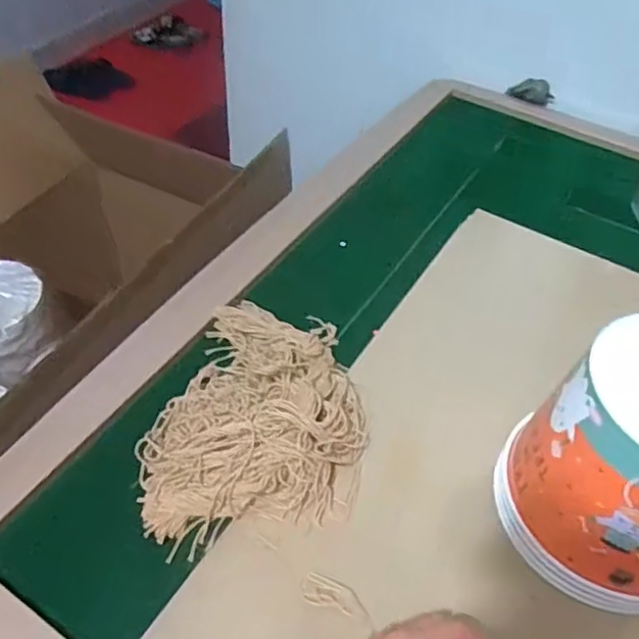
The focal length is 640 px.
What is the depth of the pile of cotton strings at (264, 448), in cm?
53.8
